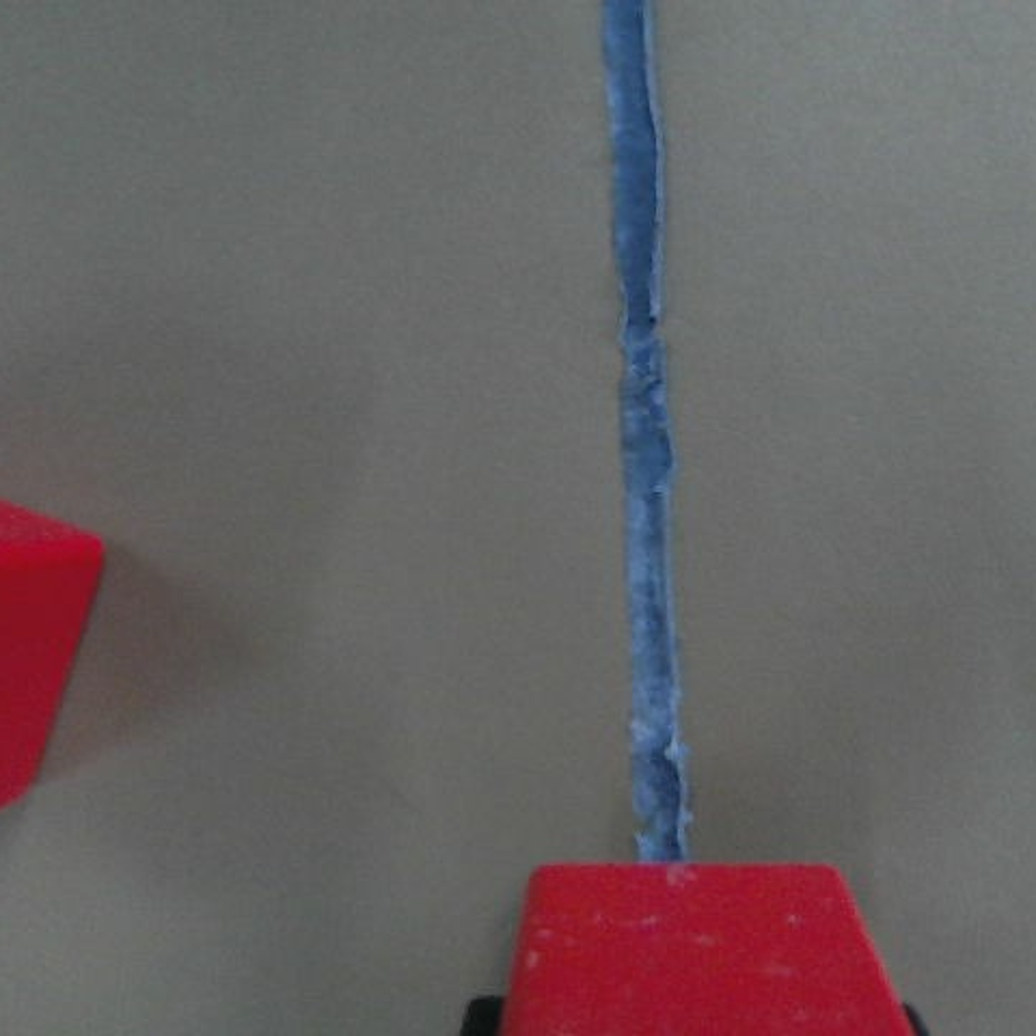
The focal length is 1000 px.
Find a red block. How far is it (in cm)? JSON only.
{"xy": [629, 948], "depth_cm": 12.7}
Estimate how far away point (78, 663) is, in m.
0.177
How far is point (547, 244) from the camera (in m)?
0.171
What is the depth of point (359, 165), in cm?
17.2
